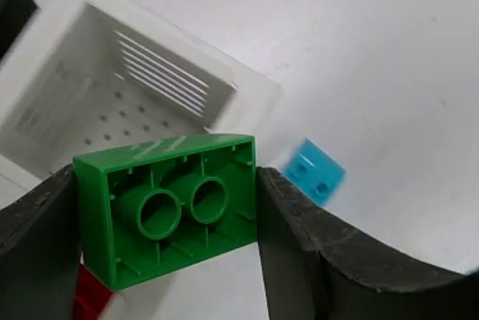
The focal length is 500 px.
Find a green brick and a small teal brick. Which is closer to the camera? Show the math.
Green brick: pixel (166, 205), depth ~ 13.3 cm
Small teal brick: pixel (311, 169), depth ~ 29.3 cm
Comparison: 13.3 < 29.3
Closer to the camera: green brick
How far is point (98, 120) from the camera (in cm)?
31.6
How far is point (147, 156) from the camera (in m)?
0.124
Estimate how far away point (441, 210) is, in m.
0.329
